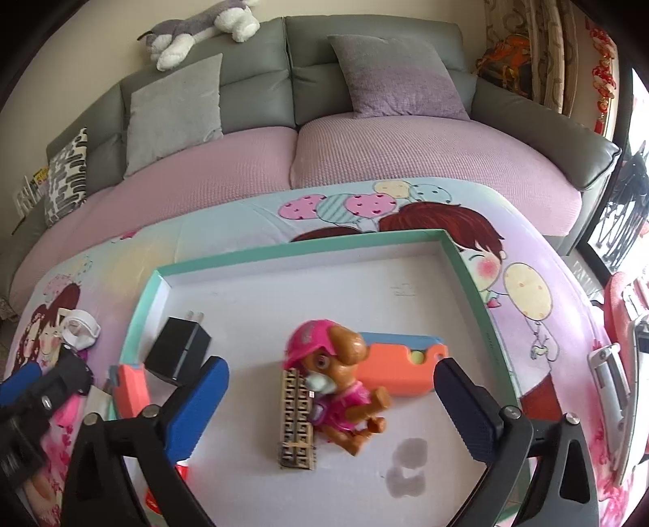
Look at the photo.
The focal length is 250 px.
| depth order the teal-rimmed tray at (365, 243) vs the gold fret-patterned bar at (297, 422) - farther | The teal-rimmed tray |
| the surface at (347, 164) range from camera | 0.410 m |
| line length the teal-rimmed tray at (365, 243) to the gold fret-patterned bar at (297, 422) | 0.152 m |
| the surface at (495, 153) to the surface at (302, 124) straight line | 0.652 m |
